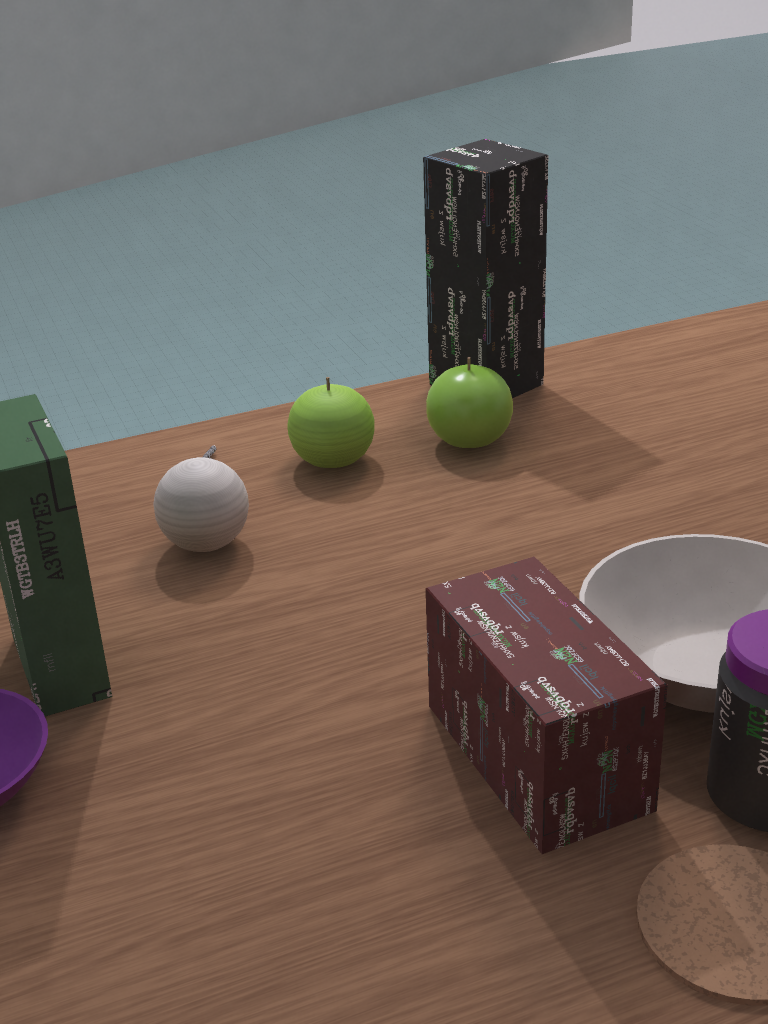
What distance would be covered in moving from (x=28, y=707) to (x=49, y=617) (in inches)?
2.00

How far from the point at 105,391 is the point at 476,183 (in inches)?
85.53

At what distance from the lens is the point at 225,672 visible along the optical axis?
2.631 ft

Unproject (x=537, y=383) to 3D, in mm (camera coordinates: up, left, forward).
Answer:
(108, -130, 1119)

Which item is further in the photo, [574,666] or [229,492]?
[229,492]

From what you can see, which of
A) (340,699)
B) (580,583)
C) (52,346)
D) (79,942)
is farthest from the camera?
(52,346)

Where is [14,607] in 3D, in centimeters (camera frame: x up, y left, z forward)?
(-5.3, 20.6, 73.9)

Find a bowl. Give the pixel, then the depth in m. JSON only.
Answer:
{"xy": [680, 605], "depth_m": 0.820}

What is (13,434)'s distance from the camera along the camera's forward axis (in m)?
0.726

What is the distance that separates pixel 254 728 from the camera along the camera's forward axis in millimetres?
756

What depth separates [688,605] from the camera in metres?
0.821

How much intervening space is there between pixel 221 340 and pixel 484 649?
2691 mm

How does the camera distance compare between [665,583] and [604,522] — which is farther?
[604,522]

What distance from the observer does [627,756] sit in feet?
2.147

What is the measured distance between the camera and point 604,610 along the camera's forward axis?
2.602 ft

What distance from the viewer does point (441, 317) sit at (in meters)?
1.089

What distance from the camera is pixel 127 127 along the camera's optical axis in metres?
4.475

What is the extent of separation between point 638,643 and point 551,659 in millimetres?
153
